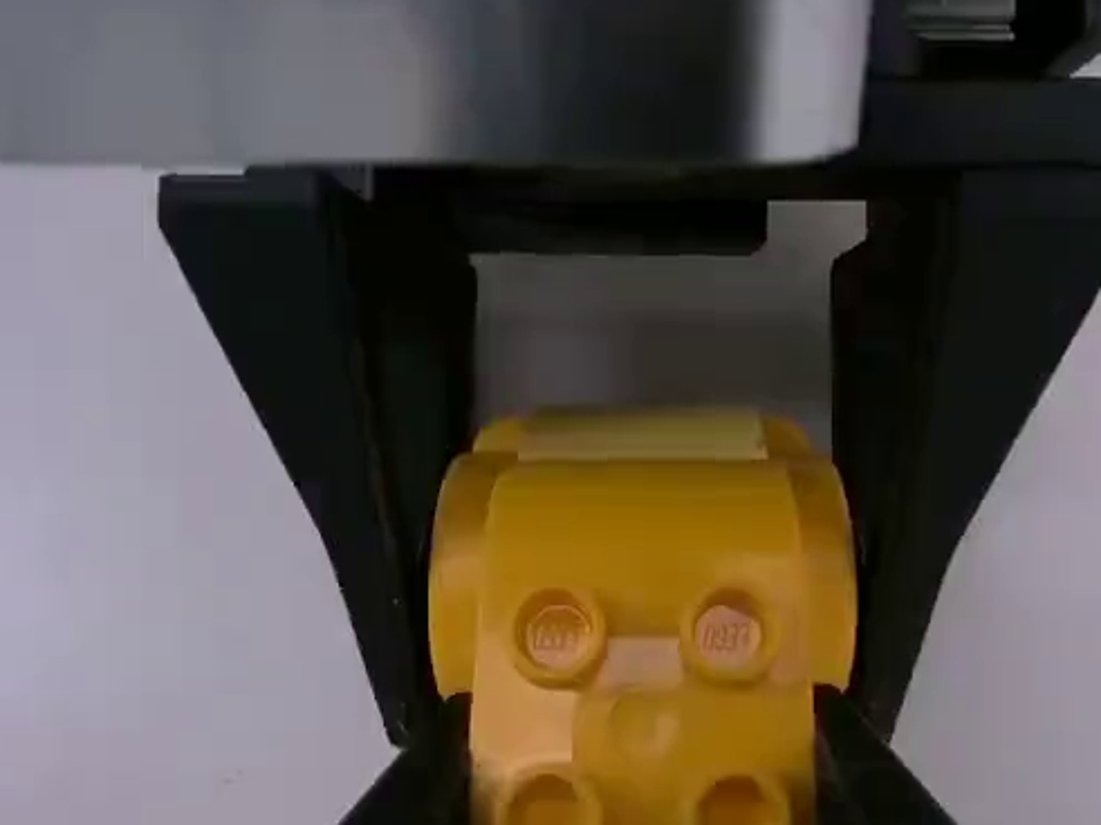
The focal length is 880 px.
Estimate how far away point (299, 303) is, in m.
0.093
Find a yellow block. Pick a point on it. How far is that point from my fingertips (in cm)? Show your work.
Where the fingertips would meet: pixel (652, 740), depth ≈ 9.5 cm
Yellow block: pixel (640, 575), depth ≈ 8.3 cm
Ahead = object depth - fingertip depth = 8.3 - 9.5 = -1.2 cm
Right of the fingertips ≈ -0.1 cm
Down from the fingertips ≈ -2.0 cm
Straight-line distance = sqrt(ahead^2 + right^2 + down^2) = sqrt((-1.2)^2 + (-0.1)^2 + (-2.0)^2) = 2.3 cm
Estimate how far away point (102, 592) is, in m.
0.140
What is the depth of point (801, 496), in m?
0.101
